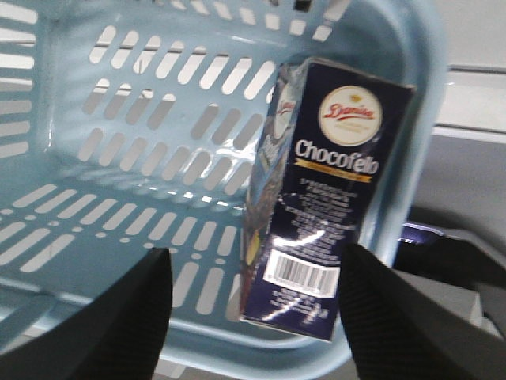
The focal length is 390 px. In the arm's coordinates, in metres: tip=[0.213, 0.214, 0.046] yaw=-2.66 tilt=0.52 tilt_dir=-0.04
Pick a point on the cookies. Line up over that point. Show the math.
Cookies: at (324, 199)
Going straight down, the gripper lands at: (313, 229)
Gap right in the picture ≈ 0.004 m
Gap up in the picture ≈ 0.014 m
Picture right, in the arm's axes = (cos(yaw), sin(yaw)) = (cos(-2.66), sin(-2.66)) = (-0.886, -0.463)
Picture up, in the arm's axes = (-sin(yaw), cos(yaw)) = (0.463, -0.886)
Move = gap right · picture right + gap up · picture up = 0.004 · (-0.886, -0.463) + 0.014 · (0.463, -0.886) = (0.003, -0.014) m
New position = tip + move = (0.213, 0.214) + (0.003, -0.014) = (0.216, 0.200) m
Distance to move = √(0.003² + (-0.014)²) = 0.014 m
Lined up to begin with (within 0.02 m)? 0.014 < 0.02, so yes
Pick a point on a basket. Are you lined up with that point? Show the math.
Basket: at (424, 95)
Going straight down, the gripper lands at: (313, 229)
Gap right in the picture ≈ 0.041 m
Gap up in the picture ≈ 0.060 m
Picture right, in the arm's axes = (cos(yaw), sin(yaw)) = (cos(-2.66), sin(-2.66)) = (-0.886, -0.463)
Picture up, in the arm's axes = (-sin(yaw), cos(yaw)) = (0.463, -0.886)
Move = gap right · picture right + gap up · picture up = 0.041 · (-0.886, -0.463) + 0.060 · (0.463, -0.886) = (-0.009, -0.072) m
New position = tip + move = (0.213, 0.214) + (-0.009, -0.072) = (0.204, 0.142) m
Distance to move = √((-0.009)² + (-0.072)²) = 0.073 m
Lined up (within 0.02 m)? 0.073 ≥ 0.02, so no
